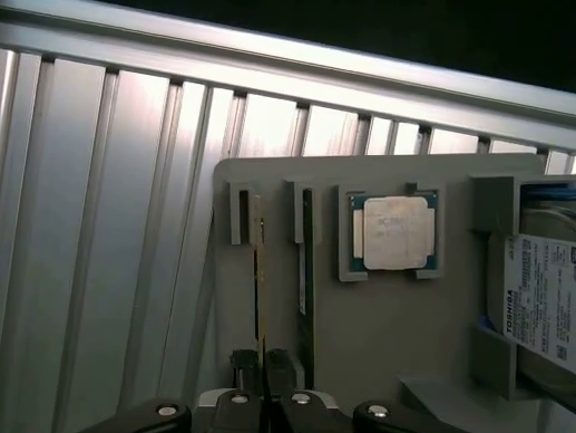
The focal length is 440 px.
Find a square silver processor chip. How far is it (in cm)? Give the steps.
Position in the image: (393, 225)
Edges: (353, 233), (433, 233)
Span in the image = 433 - 353 = 80 px
Physical span ~ 4.9 cm
Distance = focal length * physical span / span in the image = 440 * 4.9 / 80 = 26.9 cm
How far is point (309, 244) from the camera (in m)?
0.247
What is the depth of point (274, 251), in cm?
27.0
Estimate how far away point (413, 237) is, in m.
0.260
